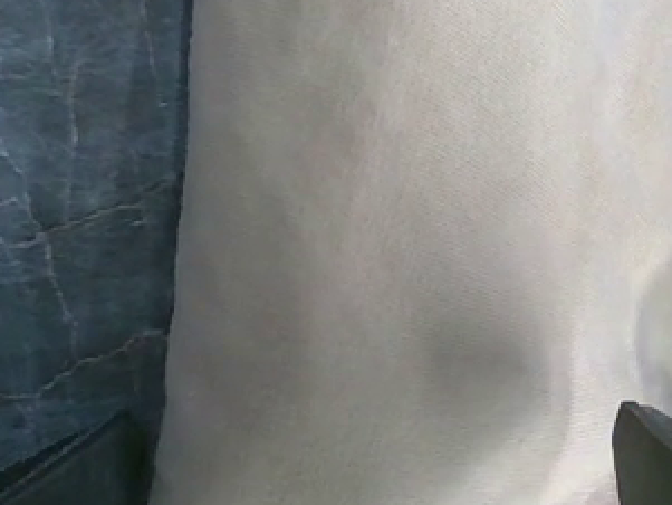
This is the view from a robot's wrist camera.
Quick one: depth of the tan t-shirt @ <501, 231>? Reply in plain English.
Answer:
The tan t-shirt @ <501, 231> has a depth from the camera of 0.151 m.
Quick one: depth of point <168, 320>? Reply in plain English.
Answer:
Point <168, 320> has a depth from the camera of 0.155 m.
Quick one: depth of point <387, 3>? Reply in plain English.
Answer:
Point <387, 3> has a depth from the camera of 0.132 m.
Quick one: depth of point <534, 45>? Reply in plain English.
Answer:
Point <534, 45> has a depth from the camera of 0.150 m.
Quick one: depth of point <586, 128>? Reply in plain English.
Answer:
Point <586, 128> has a depth from the camera of 0.165 m.
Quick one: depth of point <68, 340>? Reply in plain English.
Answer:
Point <68, 340> has a depth from the camera of 0.145 m.
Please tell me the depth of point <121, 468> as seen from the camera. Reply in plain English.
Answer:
Point <121, 468> is at a depth of 0.144 m.
